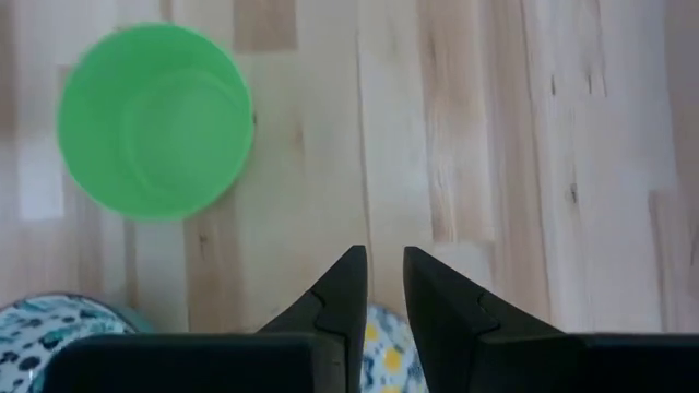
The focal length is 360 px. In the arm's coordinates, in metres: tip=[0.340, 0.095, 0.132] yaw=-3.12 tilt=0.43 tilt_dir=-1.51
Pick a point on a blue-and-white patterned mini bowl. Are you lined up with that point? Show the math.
Blue-and-white patterned mini bowl: pixel (47, 320)
Spot straight below the gripper: (370, 240)
Error right in the picture ≈ -0.190 m
Error up in the picture ≈ -0.045 m
Picture right, in the arm's axes = (cos(yaw), sin(yaw)) = (cos(-3.12), sin(-3.12)) = (-1.000, -0.022)
Picture up, in the arm's axes = (-sin(yaw), cos(yaw)) = (0.022, -1.000)
Move = error right * picture right + error up * picture up = -0.190 * (-1.000, -0.022) + (-0.045) * (0.022, -1.000) = (0.189, 0.049) m
New position = tip + move = (0.340, 0.095) + (0.189, 0.049) = (0.529, 0.144) m
Length of the move = sqrt(0.189^2 + 0.049^2) = 0.195 m
Lined up (within 0.02 m)? 0.195 >= 0.02, so no
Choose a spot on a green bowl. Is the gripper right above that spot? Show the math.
Green bowl: pixel (156, 109)
Spot straight below the gripper: (370, 240)
Error right in the picture ≈ -0.151 m
Error up in the picture ≈ 0.092 m
Picture right, in the arm's axes = (cos(yaw), sin(yaw)) = (cos(-3.12), sin(-3.12)) = (-1.000, -0.022)
Picture up, in the arm's axes = (-sin(yaw), cos(yaw)) = (0.022, -1.000)
Move = error right * picture right + error up * picture up = -0.151 * (-1.000, -0.022) + 0.092 * (0.022, -1.000) = (0.153, -0.089) m
New position = tip + move = (0.340, 0.095) + (0.153, -0.089) = (0.493, 0.006) m
Length of the move = sqrt(0.153^2 + (-0.089)^2) = 0.177 m
Lined up (within 0.02 m)? 0.177 >= 0.02, so no
